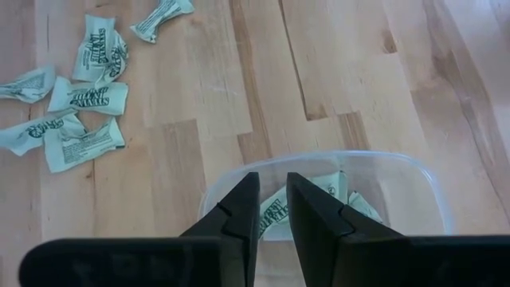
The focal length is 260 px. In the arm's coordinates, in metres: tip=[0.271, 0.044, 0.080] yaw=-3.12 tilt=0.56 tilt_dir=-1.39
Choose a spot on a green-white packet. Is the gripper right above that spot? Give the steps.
Green-white packet: at (84, 98)
Spot straight below the gripper: (278, 189)
Error right in the image ≈ -0.159 m
Error up in the image ≈ 0.072 m
Image right, in the arm's axes = (cos(yaw), sin(yaw)) = (cos(-3.12), sin(-3.12)) = (-1.000, -0.022)
Image up, in the arm's axes = (-sin(yaw), cos(yaw)) = (0.022, -1.000)
Move = error right × image right + error up × image up = -0.159 × (-1.000, -0.022) + 0.072 × (0.022, -1.000) = (0.161, -0.069) m
New position = tip + move = (0.271, 0.044) + (0.161, -0.069) = (0.432, -0.025) m
Length of the move = √(0.161² + (-0.069)²) = 0.175 m
Lined up (within 0.02 m)? 0.175 ≥ 0.02, so no
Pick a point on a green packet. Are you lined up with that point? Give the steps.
Green packet: at (20, 136)
Spot straight below the gripper: (278, 189)
Error right in the image ≈ -0.195 m
Error up in the image ≈ 0.037 m
Image right, in the arm's axes = (cos(yaw), sin(yaw)) = (cos(-3.12), sin(-3.12)) = (-1.000, -0.022)
Image up, in the arm's axes = (-sin(yaw), cos(yaw)) = (0.022, -1.000)
Move = error right × image right + error up × image up = -0.195 × (-1.000, -0.022) + 0.037 × (0.022, -1.000) = (0.196, -0.033) m
New position = tip + move = (0.271, 0.044) + (0.196, -0.033) = (0.467, 0.011) m
Length of the move = √(0.196² + (-0.033)²) = 0.199 m
Lined up (within 0.02 m)? 0.199 ≥ 0.02, so no
